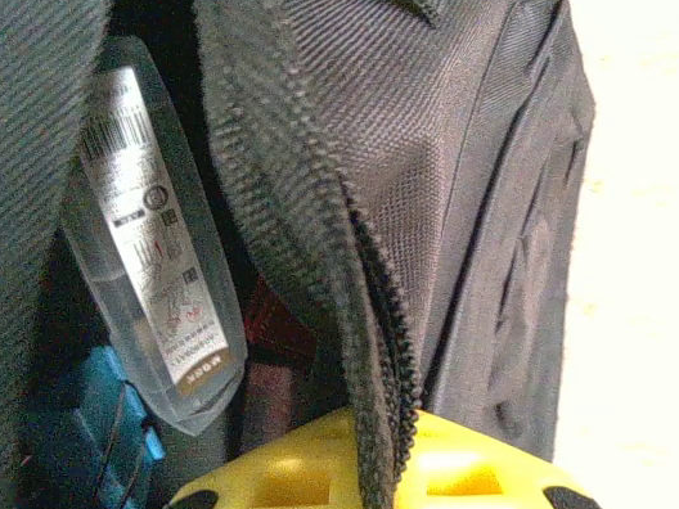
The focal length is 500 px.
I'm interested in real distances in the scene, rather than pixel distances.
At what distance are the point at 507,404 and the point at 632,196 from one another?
35.0 centimetres

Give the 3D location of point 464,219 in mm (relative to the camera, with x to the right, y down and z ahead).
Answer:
(49, -14, 194)

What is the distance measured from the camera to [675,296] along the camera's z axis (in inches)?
19.99

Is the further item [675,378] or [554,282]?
[675,378]

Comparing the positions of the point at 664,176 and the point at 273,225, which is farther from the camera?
the point at 664,176

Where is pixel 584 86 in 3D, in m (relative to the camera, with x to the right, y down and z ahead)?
(0.153, -0.105, 0.300)

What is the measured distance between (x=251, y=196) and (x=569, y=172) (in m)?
0.316

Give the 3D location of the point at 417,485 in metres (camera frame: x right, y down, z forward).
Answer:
(0.010, 0.030, 0.065)

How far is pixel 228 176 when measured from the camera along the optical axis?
0.062 meters

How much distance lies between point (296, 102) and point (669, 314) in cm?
58.4

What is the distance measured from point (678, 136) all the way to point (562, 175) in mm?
298

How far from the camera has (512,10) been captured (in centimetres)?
18.6

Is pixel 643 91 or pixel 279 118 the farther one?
pixel 643 91

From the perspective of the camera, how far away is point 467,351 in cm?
20.9

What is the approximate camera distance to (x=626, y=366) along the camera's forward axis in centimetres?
53.7

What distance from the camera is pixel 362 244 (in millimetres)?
58

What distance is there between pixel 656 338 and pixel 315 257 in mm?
581

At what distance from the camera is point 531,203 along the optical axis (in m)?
0.254

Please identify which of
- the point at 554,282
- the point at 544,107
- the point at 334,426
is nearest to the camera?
the point at 334,426

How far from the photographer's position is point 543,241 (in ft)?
0.962

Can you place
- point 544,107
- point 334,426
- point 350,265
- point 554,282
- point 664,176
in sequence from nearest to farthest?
1. point 350,265
2. point 334,426
3. point 544,107
4. point 554,282
5. point 664,176

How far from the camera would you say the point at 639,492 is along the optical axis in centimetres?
53.3

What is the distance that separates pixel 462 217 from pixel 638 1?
505 millimetres
